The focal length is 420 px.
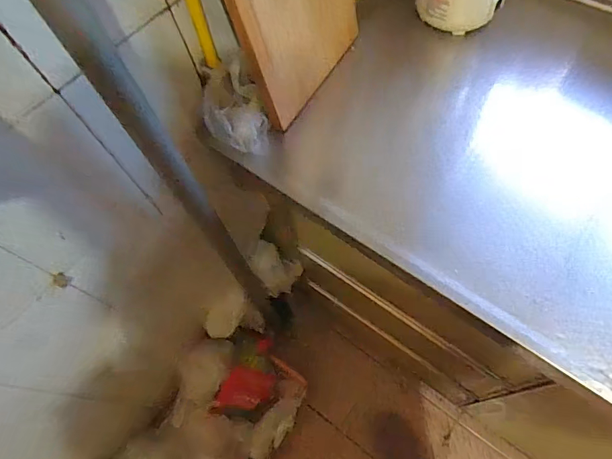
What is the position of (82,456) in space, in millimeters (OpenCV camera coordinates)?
(-429, 437, 839)

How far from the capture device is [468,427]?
40.86 inches

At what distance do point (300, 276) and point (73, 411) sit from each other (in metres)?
0.484

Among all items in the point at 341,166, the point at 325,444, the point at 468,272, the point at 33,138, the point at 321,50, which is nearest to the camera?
the point at 33,138

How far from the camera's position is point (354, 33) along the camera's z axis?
63.1 cm

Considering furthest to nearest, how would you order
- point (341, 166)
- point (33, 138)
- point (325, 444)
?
point (325, 444) > point (341, 166) > point (33, 138)

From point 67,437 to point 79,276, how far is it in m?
0.400

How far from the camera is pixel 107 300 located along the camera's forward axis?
2.116 feet

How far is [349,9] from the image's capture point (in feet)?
1.969

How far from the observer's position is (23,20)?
14.81 inches

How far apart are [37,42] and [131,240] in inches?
11.22

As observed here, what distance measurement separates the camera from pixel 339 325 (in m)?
1.153

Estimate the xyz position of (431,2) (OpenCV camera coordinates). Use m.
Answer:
(0.180, -0.324, 0.590)

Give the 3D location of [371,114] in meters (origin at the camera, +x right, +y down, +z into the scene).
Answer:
(0.125, -0.217, 0.787)

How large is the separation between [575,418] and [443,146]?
0.705 meters

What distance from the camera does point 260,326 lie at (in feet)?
3.092

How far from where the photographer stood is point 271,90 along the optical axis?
20.27 inches

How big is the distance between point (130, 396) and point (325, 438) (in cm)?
53.1

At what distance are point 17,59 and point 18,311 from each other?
1.135ft

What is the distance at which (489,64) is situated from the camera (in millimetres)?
754

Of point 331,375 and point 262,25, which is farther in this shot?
point 331,375

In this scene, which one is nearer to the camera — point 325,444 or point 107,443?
point 107,443
